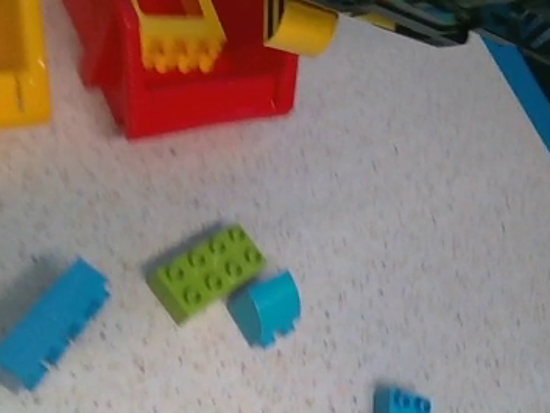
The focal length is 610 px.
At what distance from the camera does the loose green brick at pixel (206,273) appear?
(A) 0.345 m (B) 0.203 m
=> (A) 0.345 m
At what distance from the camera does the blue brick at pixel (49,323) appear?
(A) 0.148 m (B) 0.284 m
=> (B) 0.284 m
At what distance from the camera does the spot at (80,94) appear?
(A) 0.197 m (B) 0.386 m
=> (B) 0.386 m
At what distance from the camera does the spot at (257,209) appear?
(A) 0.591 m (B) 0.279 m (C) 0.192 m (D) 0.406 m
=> (D) 0.406 m
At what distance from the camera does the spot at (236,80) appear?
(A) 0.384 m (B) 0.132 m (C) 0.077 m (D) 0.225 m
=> (A) 0.384 m
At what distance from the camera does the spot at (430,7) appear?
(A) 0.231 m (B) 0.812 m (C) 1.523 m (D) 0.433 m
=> (A) 0.231 m
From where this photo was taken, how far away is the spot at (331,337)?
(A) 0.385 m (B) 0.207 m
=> (A) 0.385 m
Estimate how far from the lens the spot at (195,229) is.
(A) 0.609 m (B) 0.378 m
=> (B) 0.378 m
